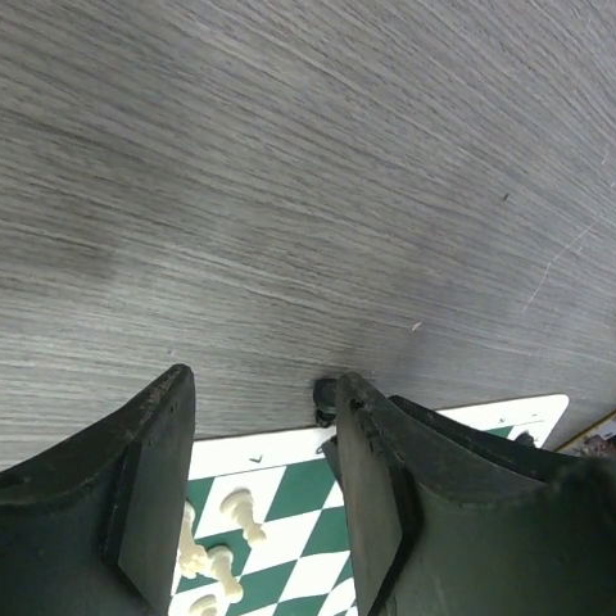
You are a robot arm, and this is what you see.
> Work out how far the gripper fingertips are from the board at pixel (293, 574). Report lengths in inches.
8.0
